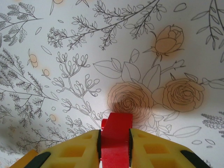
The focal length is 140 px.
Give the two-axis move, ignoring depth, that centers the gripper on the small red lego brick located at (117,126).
right: 0.2 cm / up: 0.2 cm
